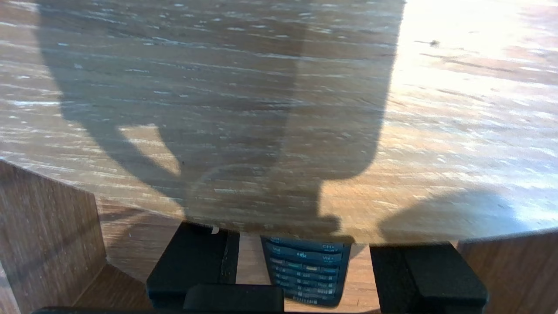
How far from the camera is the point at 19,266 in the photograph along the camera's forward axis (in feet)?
0.467

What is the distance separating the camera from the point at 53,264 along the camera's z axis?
16.5cm

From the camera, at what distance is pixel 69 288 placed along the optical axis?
18.1 centimetres

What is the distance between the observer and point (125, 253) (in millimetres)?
220

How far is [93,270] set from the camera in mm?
204

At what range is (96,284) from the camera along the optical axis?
0.204 metres

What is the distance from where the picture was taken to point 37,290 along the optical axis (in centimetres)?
15.5
